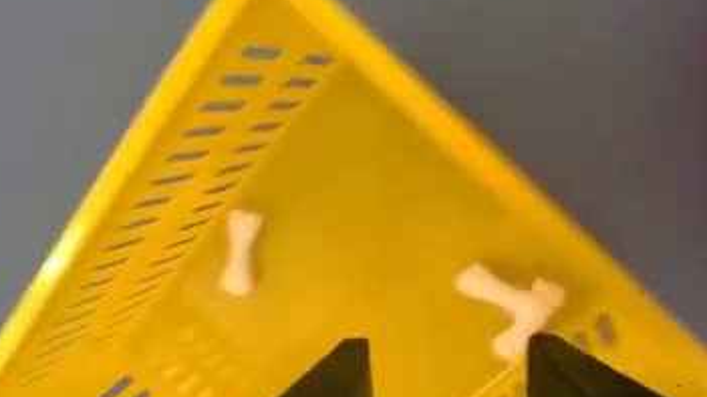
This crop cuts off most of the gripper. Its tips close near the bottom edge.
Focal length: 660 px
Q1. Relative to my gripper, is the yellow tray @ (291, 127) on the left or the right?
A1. From what I can see, left.

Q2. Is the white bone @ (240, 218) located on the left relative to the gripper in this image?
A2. yes

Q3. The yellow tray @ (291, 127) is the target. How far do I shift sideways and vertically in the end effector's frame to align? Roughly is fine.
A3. Shift 4 cm left and 3 cm up.

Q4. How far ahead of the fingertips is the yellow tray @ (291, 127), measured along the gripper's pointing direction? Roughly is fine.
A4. The yellow tray @ (291, 127) is 8 cm ahead.

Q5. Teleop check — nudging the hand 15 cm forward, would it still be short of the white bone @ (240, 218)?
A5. no

